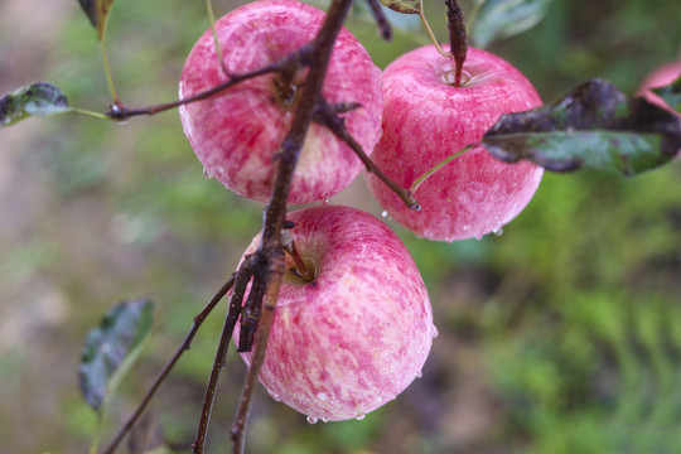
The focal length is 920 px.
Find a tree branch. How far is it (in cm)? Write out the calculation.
Location: (343, 134)
Edge pixels: (318, 106), (416, 209)
Apparent span = sqrt((416 - 318)^2 + (209 - 106)^2) = 142 px
Actual span: about 4.6 cm
Distance = focal length * actual span / apparent span = 920 * 4.6 / 142 = 29.8 cm
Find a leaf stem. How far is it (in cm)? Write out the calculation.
Location: (106, 63)
Edge pixels: (106, 15), (115, 104)
Apparent span = sqrt((115 - 106)^2 + (104 - 15)^2) = 89 px
Actual span: about 3.0 cm
Distance = focal length * actual span / apparent span = 920 * 3.0 / 89 = 31.0 cm
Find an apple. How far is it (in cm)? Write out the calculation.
Location: (346, 317)
Edge pixels: (333, 420), (358, 211)
Apparent span = sqrt((358 - 333)^2 + (420 - 211)^2) = 210 px
Actual span: about 7.7 cm
Distance = focal length * actual span / apparent span = 920 * 7.7 / 210 = 33.7 cm
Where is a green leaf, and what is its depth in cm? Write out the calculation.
Location: (112, 348)
Edge pixels: (86, 400), (140, 299)
Apparent span = sqrt((140 - 86)^2 + (400 - 299)^2) = 115 px
Actual span: about 5.5 cm
Distance = focal length * actual span / apparent span = 920 * 5.5 / 115 = 44.0 cm
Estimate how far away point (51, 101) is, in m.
0.322
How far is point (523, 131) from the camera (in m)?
0.308
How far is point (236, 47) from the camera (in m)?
0.312
